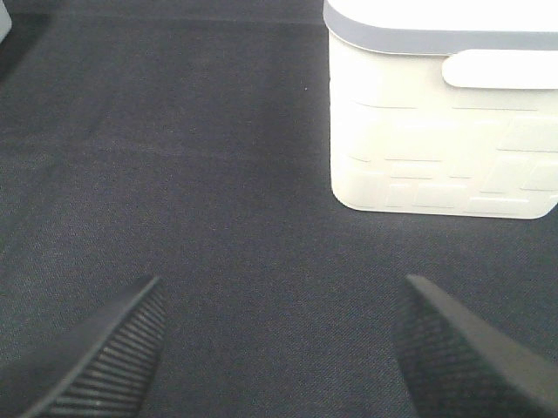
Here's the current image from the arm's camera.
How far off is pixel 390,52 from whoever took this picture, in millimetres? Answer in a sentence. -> Relative to the camera, pixel 390,52 sits at a depth of 246 mm.
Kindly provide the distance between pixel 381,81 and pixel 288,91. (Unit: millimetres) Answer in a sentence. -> Between pixel 381,81 and pixel 288,91, the distance is 268 mm.
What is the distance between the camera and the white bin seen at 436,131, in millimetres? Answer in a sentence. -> In camera coordinates, the white bin seen at 436,131 has a depth of 296 mm.
